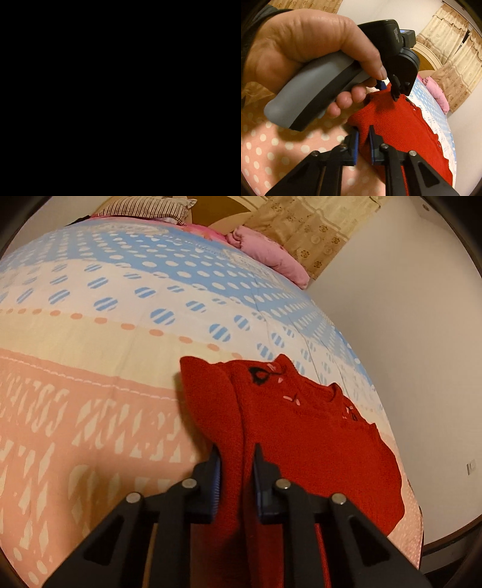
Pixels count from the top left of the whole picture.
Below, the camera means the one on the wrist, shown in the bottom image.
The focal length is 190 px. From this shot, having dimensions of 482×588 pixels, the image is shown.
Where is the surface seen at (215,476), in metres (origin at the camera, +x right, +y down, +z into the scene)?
(-0.010, 0.037, 0.087)

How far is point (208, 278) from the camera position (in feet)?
1.03

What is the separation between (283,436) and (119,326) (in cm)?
19.5

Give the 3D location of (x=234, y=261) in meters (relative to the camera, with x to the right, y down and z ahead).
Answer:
(-0.002, -0.507, 0.524)

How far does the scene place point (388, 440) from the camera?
1.320 ft

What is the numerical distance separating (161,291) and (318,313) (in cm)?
75.4

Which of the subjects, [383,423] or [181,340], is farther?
[383,423]

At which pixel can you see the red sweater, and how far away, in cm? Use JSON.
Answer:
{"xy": [301, 431], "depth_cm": 18.3}

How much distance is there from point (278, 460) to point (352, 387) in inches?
14.90

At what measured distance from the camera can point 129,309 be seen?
16.1 cm

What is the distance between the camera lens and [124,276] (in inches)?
7.30

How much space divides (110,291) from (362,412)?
520 millimetres

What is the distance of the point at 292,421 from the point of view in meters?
0.18

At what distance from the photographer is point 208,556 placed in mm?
82

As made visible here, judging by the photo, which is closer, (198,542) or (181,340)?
(198,542)

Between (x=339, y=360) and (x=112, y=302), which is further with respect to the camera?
(x=339, y=360)

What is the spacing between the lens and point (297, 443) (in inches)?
6.72

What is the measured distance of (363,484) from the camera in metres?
0.19
